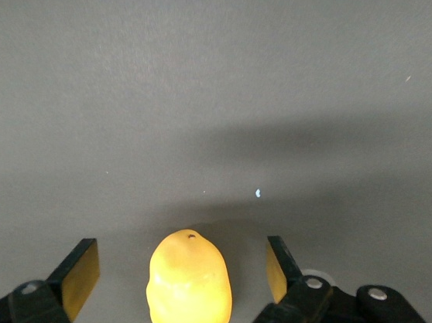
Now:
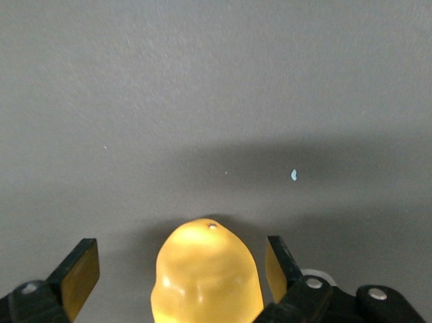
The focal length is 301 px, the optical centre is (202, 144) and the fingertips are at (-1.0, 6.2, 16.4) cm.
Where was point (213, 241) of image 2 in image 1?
[192, 249]
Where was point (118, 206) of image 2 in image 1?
[118, 199]
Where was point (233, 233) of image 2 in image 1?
[210, 241]
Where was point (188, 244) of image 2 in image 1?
[173, 252]
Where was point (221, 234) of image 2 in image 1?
[199, 243]
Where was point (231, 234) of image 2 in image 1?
[207, 242]
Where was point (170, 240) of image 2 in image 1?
[159, 248]
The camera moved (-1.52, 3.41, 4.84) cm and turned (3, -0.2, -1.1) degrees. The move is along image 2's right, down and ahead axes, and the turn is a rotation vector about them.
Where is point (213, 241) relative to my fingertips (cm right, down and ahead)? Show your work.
In image 1: (192, 249)
Lens distortion: small
Without the rotation = (192, 249) rotated by (-3, 0.2, 1.1) degrees = (191, 267)
Parallax in y = 267 - 241 = 26 px
Pixels from centre = 267 - 144 = 123 px
Depth = (focal length · move down - pixels from centre · move ahead) / parallax = (301 · 3.41 - 123 · 4.84) / 26 = (1026.41 - 595.32) / 26 = 431.09 / 26 = 16.6 cm
Right of the camera = (x - centre x) · depth / focal length = (213 - 202) · 16.6 / 301 = 0.6 cm
Down from the camera = (y - centre y) · depth / focal length = (241 - 144) · 16.6 / 301 = 5.3 cm
Offset = (right, down, depth) - fingertips = (0.6, 5.3, 16.6) - (-1.0, 6.2, 16.4) = (1.6, -0.9, 0.2) cm
Is that point where the fingertips would close? yes
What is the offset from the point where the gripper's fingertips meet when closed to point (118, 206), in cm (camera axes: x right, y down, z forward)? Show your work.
In image 1: (118, 199)
Lens distortion: small
Without the rotation = (118, 199) rotated by (-3, 0.2, 1.1) degrees = (117, 214)
Parallax in y = 214 - 206 = 8 px, too small to triangulate
Estimated depth ≈ 21.0 cm
Right of the camera = (x - centre x) · depth / focal length = (118 - 202) · 21.0 / 301 = -5.9 cm
Down from the camera = (y - centre y) · depth / focal length = (206 - 144) · 21.0 / 301 = 4.3 cm
Offset = (right, down, depth) - fingertips = (-5.9, 4.3, 21.0) - (-1.0, 6.2, 16.4) = (-4.9, -1.9, 4.6) cm
Is that point where the fingertips would close? no
